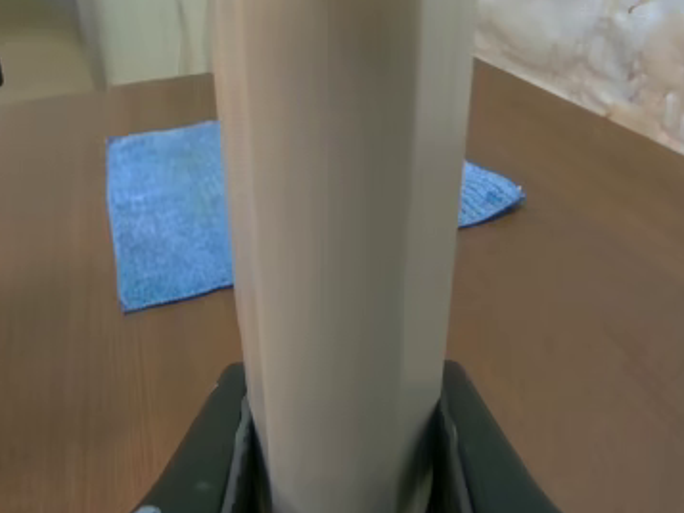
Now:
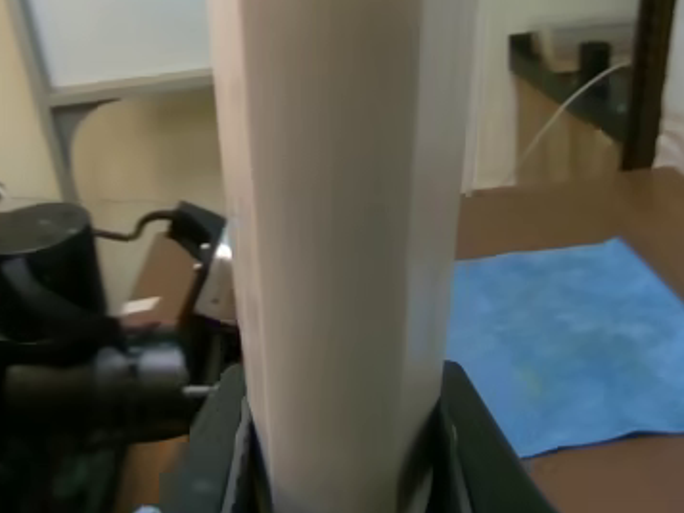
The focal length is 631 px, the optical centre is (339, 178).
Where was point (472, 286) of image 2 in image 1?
[216, 140]
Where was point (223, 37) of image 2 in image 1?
moved
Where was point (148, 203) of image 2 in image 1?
out of view
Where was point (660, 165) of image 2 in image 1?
hidden
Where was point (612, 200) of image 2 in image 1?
hidden
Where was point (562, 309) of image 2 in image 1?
hidden
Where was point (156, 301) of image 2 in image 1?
out of view
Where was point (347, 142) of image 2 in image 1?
moved
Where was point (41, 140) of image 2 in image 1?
out of view
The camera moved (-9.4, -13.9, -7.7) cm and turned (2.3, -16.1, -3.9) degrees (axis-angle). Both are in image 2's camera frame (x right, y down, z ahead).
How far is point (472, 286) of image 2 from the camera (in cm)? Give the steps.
Match in image 1: (216, 140)
Lens distortion: small
Corrected for the turn = (216, 140) rotated by (-2.3, 16.1, 3.9) degrees = (397, 164)
Parallax in y = 164 - 286 = -122 px
Pixels from centre = 164 - 178 = -14 px
Depth = (focal length * move down - pixels from centre * move ahead) / parallax = (631 * (-13.9) - (-14) * (-7.7)) / (-122) = (-8770.9 - 107.8) / (-122) = -8878.7 / (-122) = 72.8 cm
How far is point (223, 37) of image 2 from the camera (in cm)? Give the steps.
Match in image 1: it moved, so can't triangulate
Depth: about 5.8 cm
